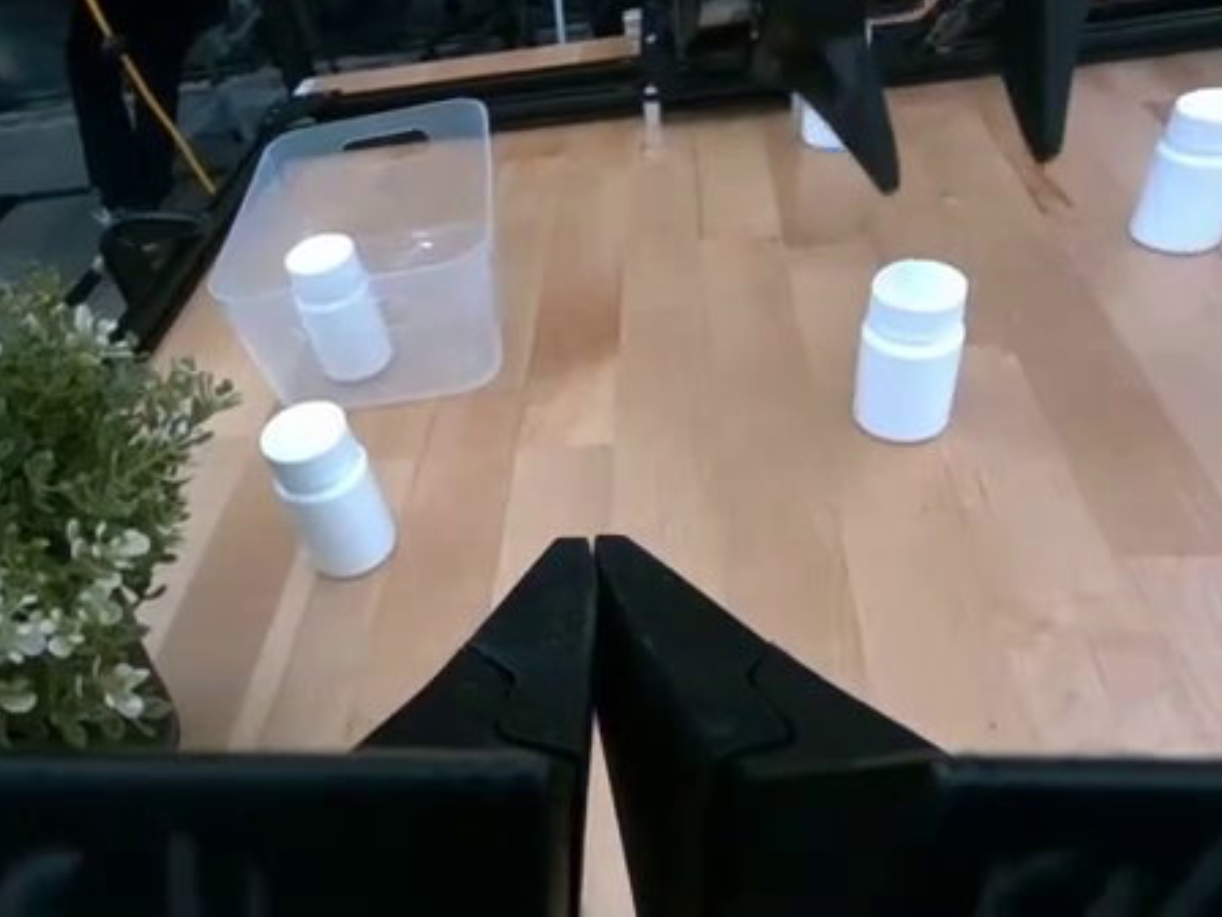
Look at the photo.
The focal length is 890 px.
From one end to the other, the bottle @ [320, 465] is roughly 7.7 cm.
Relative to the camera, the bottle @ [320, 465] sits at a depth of 34.6 cm.
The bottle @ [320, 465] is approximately 3.5 cm in width.
